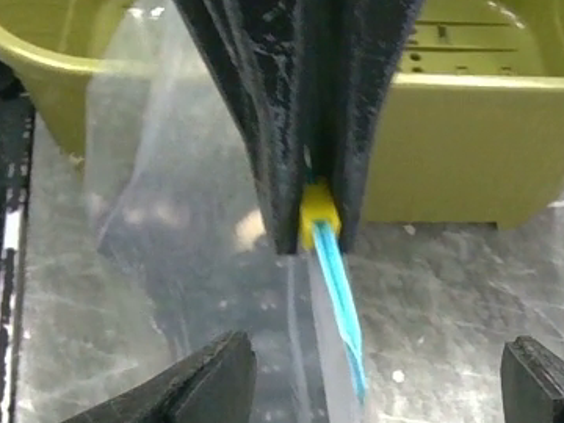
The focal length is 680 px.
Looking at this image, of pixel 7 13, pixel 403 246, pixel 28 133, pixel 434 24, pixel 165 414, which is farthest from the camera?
pixel 434 24

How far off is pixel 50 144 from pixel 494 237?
0.325m

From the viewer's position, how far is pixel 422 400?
16.01 inches

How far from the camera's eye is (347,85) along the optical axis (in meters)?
0.139

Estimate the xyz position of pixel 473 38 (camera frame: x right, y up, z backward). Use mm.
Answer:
(162, 146, -567)

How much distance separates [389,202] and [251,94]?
0.310 meters

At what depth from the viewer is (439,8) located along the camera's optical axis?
58.8 cm

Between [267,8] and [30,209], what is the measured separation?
40.3cm

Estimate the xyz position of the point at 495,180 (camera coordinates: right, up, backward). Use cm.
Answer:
(13.3, 1.9, -41.2)

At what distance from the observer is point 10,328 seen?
0.442 meters

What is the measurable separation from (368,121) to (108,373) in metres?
0.324

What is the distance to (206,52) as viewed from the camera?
16.4 cm

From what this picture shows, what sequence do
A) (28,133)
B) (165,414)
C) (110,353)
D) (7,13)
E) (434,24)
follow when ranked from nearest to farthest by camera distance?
1. (165,414)
2. (7,13)
3. (110,353)
4. (28,133)
5. (434,24)

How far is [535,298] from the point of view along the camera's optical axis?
0.447m

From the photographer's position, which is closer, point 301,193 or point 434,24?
point 301,193

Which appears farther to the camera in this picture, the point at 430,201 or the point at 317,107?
the point at 430,201

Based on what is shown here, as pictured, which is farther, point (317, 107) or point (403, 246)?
point (403, 246)

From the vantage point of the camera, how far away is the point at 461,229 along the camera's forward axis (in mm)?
480

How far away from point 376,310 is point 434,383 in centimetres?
6.2

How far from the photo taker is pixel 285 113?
0.461 ft

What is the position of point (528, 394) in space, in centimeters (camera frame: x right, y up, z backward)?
(4.8, -3.5, -12.4)

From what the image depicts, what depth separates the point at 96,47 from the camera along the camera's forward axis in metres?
0.523

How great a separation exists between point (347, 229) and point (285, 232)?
0.014 metres
